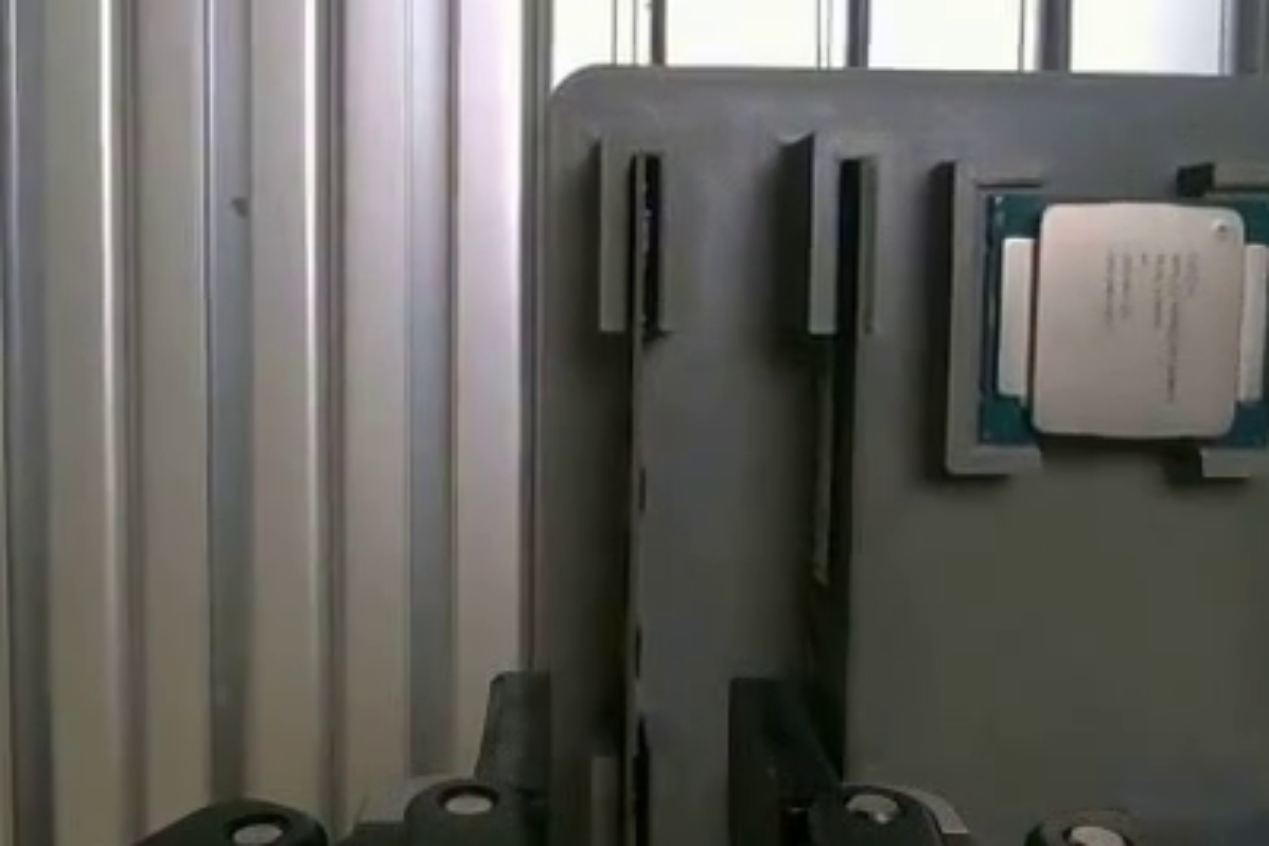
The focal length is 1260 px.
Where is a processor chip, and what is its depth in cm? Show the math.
Location: (1143, 294)
Edge pixels: (1138, 205), (1138, 437)
Size in pixels = 437 - 205 = 232 px
Real size ~ 4.2 cm
Depth = focal length * real size / size in pixels = 1260 * 4.2 / 232 = 22.8 cm
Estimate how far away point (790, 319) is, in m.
0.238
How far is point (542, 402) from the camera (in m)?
0.244
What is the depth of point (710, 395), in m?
0.239
